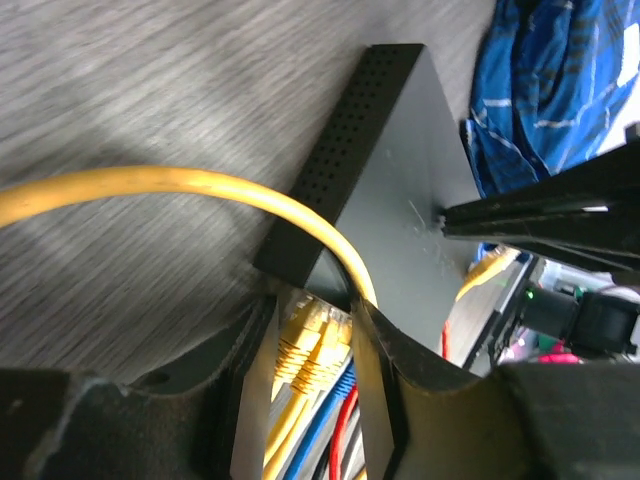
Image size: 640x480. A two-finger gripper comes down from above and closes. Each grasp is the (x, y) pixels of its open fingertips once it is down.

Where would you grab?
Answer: [[304, 313], [375, 201]]

